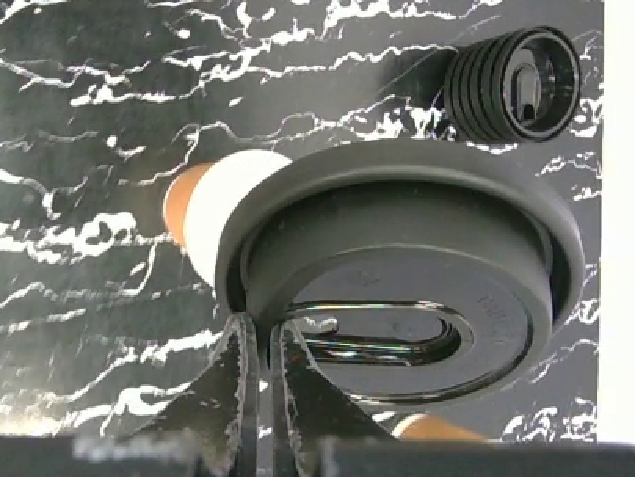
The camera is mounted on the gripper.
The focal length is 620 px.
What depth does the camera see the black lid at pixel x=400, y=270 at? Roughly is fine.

Roughly 14 centimeters.

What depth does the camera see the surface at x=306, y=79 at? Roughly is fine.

Roughly 48 centimeters.

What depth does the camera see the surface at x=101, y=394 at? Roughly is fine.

Roughly 43 centimeters.

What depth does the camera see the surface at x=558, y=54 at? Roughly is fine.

Roughly 51 centimeters.

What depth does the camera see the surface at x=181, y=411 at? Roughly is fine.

Roughly 9 centimeters.

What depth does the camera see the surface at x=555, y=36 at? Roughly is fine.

Roughly 50 centimeters.

